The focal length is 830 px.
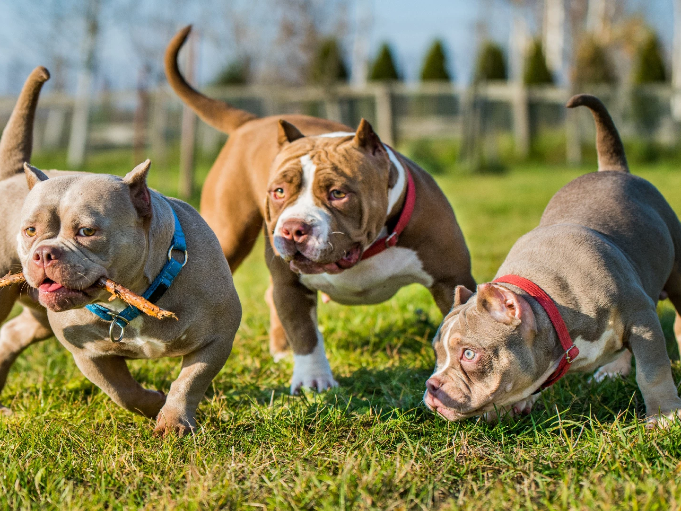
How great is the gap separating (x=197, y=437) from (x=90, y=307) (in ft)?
2.11

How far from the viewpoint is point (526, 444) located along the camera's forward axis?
300cm

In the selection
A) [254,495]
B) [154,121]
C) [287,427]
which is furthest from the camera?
[154,121]

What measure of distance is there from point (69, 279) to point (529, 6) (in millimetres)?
24845

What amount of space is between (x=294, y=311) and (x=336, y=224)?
0.70 m

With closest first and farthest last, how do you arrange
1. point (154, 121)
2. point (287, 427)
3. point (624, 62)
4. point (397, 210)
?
point (287, 427) < point (397, 210) < point (154, 121) < point (624, 62)

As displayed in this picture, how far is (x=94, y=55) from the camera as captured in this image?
2207cm

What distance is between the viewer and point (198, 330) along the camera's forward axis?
10.5ft

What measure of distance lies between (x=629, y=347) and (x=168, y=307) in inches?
69.7

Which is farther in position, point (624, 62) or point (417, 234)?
point (624, 62)

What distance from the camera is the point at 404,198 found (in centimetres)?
397

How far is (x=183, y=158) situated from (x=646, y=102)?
13.5 m

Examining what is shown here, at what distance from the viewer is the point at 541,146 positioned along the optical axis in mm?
20076

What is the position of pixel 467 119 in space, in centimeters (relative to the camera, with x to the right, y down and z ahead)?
(274, -295, 1808)

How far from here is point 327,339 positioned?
476 cm

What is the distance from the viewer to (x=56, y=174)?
3672 millimetres

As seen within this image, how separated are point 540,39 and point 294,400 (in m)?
23.6

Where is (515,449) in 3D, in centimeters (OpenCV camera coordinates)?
(61, 67, 291)

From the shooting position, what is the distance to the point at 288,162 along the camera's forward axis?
3788mm

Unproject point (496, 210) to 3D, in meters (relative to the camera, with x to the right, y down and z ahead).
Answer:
(2.05, -0.59, 10.97)

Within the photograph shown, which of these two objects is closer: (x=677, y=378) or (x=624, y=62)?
(x=677, y=378)

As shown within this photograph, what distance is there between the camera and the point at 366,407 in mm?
3461

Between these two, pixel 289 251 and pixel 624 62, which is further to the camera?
pixel 624 62
